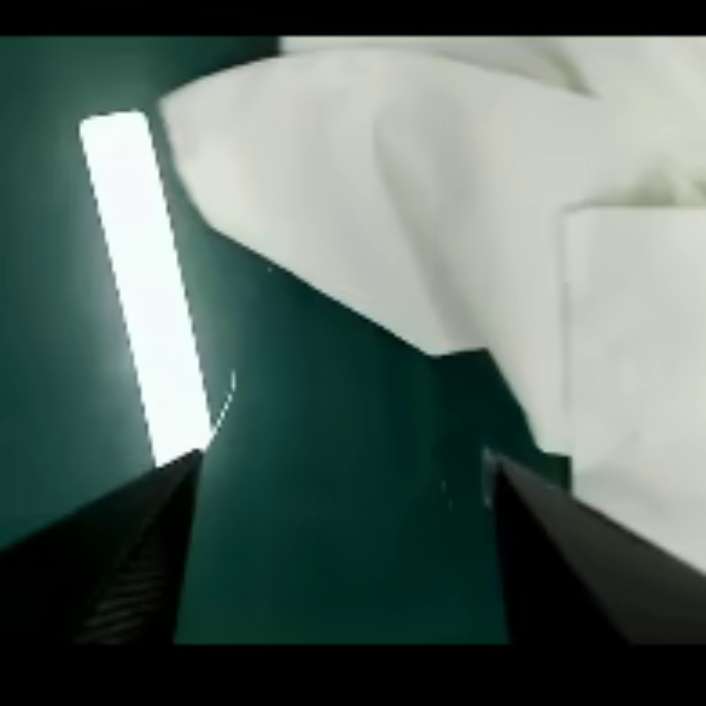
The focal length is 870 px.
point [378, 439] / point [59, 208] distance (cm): 17
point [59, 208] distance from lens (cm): 36
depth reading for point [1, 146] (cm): 35
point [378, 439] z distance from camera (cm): 38
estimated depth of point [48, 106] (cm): 35
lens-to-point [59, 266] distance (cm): 36
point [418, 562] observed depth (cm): 39
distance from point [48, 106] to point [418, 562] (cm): 25
